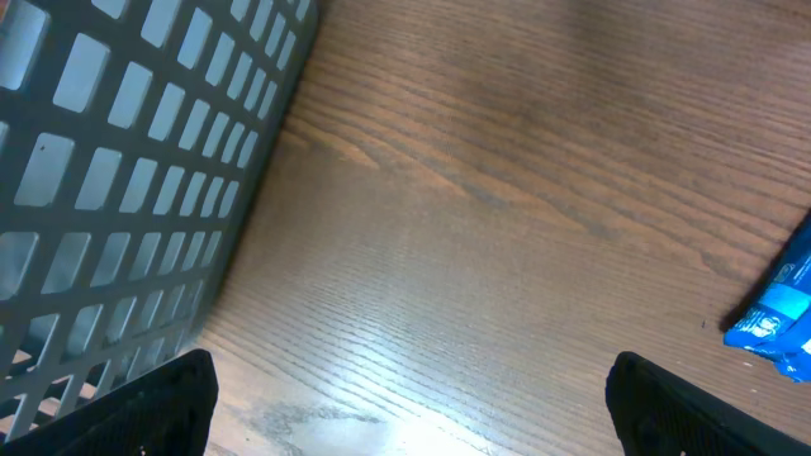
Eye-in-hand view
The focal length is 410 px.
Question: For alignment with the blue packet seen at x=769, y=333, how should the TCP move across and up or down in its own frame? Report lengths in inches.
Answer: 9.2 inches right, 4.1 inches down.

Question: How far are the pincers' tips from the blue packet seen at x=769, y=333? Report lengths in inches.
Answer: 11.5 inches.

